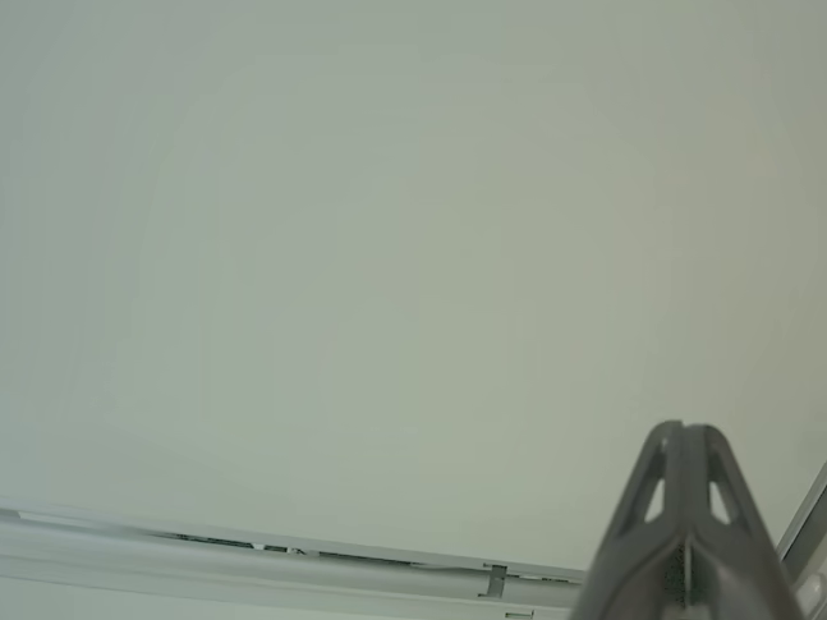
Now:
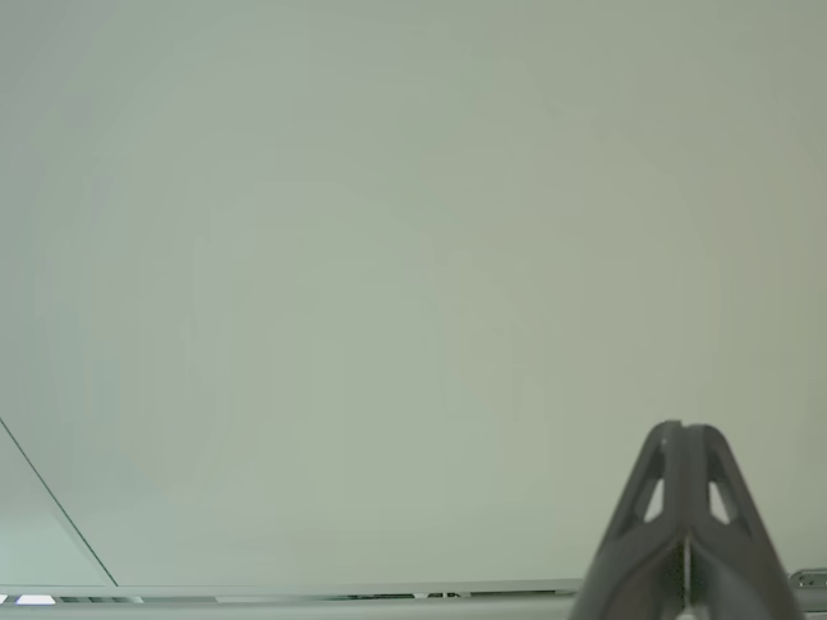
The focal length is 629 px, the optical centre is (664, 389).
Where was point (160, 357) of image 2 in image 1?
[11, 230]
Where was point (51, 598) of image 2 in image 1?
out of view
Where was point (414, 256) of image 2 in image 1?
[333, 182]
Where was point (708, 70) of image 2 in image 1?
[680, 70]
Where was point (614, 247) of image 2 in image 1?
[549, 222]
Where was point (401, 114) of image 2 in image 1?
[352, 29]
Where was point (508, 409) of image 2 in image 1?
[402, 365]
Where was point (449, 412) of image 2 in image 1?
[337, 356]
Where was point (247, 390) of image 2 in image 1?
[107, 288]
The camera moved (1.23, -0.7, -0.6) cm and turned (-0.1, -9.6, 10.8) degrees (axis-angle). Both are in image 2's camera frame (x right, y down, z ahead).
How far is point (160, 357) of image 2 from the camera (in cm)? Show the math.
Match in image 1: (11, 230)
Lens distortion: too large to triangulate
Depth by eye ≈ 63.3 cm
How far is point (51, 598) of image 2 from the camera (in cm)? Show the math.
Match in image 1: out of view, so can't triangulate
Depth by eye ≈ 80.2 cm
